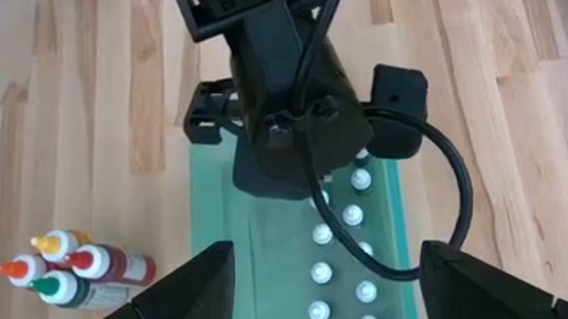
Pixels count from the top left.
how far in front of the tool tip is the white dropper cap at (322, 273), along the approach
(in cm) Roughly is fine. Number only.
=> 26
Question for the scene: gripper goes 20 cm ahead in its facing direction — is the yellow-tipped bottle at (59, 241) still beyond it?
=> Yes.
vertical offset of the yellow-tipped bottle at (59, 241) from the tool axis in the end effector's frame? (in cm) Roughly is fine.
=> down 13
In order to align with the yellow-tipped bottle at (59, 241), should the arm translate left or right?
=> left
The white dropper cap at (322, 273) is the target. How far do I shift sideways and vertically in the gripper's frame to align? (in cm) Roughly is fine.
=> right 1 / down 16
